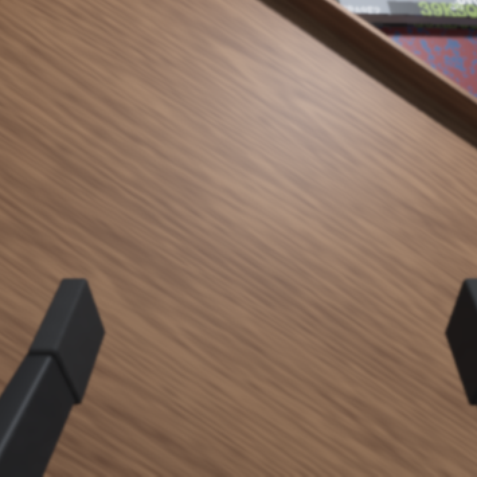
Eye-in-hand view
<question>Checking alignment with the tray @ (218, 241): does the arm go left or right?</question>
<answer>Confirmed: left.</answer>
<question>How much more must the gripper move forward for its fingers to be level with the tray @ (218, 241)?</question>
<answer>That'd be 5.4 cm.</answer>
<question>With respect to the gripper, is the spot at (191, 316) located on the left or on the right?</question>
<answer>Left.</answer>
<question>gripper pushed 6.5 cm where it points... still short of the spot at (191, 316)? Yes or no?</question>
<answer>no</answer>
